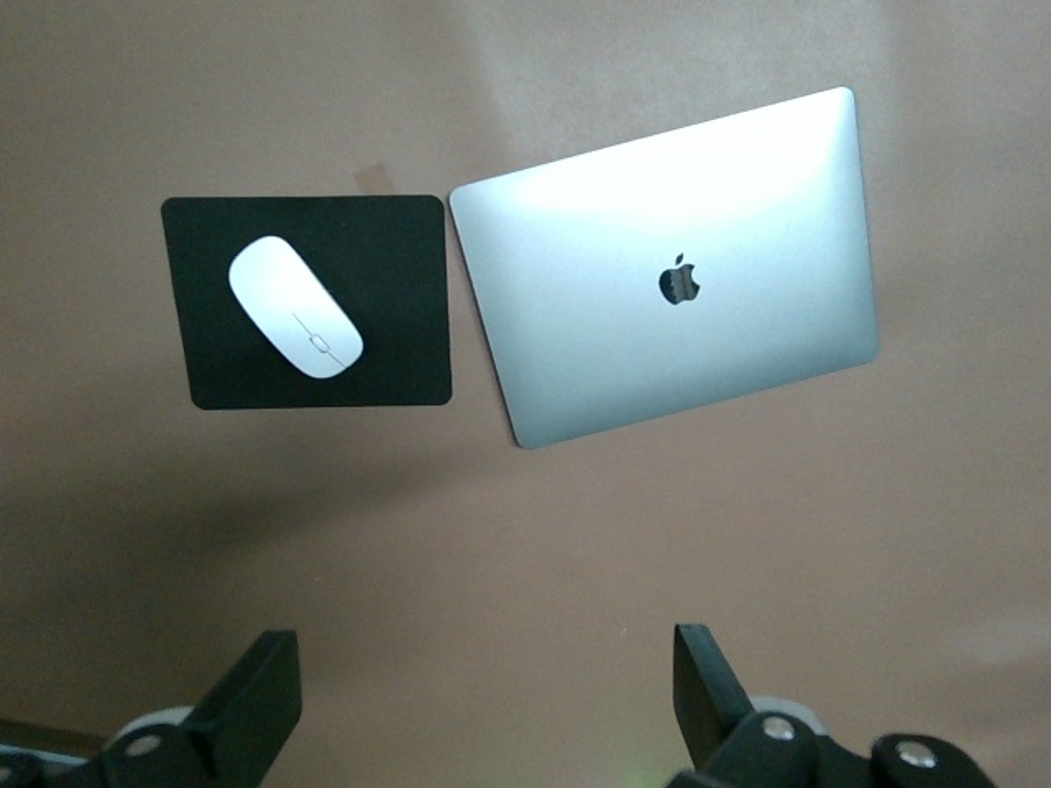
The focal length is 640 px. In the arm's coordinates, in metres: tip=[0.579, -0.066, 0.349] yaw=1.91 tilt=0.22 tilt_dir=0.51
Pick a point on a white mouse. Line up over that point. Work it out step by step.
White mouse: pixel (275, 286)
Going straight down, the gripper lands at: (499, 347)
Offset right in the picture ≈ -0.163 m
Offset up in the picture ≈ 0.053 m
Picture right, in the arm's axes = (cos(yaw), sin(yaw)) = (cos(1.91), sin(1.91)) = (-0.333, 0.943)
Picture up, in the arm's axes = (-sin(yaw), cos(yaw)) = (-0.943, -0.333)
Move = offset right × picture right + offset up × picture up = -0.163 × (-0.333, 0.943) + 0.053 × (-0.943, -0.333) = (0.004, -0.171) m
Goal = tip + move = (0.579, -0.066) + (0.004, -0.171) = (0.583, -0.237) m
Length of the move = √(0.004² + (-0.171)²) = 0.171 m
Lined up before moving (within 0.02 m)? 0.171 ≥ 0.02, so no
